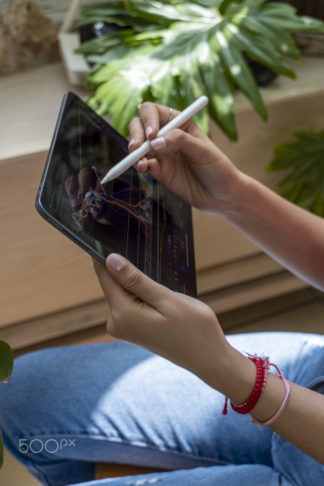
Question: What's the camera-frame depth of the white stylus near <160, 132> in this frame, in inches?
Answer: 22.1in

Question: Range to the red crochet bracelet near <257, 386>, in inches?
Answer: 18.3in

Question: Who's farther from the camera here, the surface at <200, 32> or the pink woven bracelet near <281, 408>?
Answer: the surface at <200, 32>

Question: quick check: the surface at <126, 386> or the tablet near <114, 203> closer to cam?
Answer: the tablet near <114, 203>

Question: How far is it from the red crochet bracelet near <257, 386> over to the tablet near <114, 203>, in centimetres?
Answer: 21.8cm

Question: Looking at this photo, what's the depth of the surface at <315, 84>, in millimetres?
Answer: 824mm

